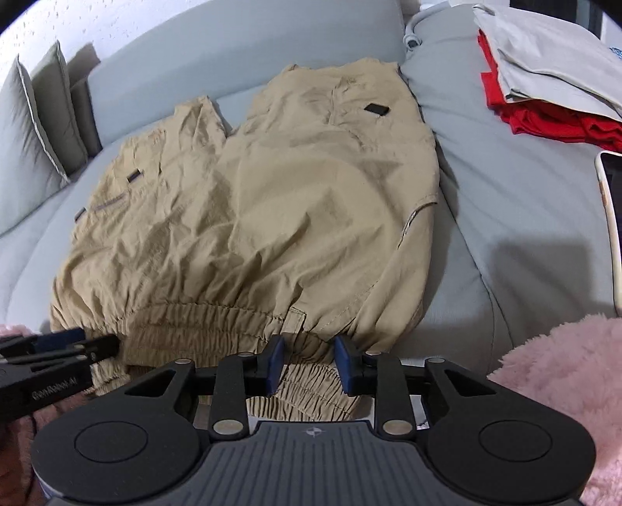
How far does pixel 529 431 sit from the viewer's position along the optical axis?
45mm

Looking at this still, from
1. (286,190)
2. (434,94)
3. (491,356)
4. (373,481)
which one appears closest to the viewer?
(373,481)

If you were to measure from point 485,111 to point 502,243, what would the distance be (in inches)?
6.37

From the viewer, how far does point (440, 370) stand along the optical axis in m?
0.079

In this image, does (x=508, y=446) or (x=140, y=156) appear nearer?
(x=508, y=446)

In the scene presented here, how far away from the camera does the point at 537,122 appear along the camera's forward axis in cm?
18.1

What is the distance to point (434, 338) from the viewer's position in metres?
0.175

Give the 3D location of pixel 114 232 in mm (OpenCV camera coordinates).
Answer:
(-276, -55, 337)

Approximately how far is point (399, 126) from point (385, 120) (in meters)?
0.021

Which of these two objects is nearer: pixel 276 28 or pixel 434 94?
pixel 434 94

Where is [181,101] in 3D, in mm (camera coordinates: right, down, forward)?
(-315, -408, 566)

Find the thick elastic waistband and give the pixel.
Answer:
(218, 323)

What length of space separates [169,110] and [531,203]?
748 millimetres

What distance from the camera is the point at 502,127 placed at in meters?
0.219

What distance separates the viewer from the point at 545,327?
148 millimetres

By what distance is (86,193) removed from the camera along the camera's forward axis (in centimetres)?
49.3

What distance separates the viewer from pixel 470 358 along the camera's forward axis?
0.537ft

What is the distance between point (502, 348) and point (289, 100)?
37.7 centimetres
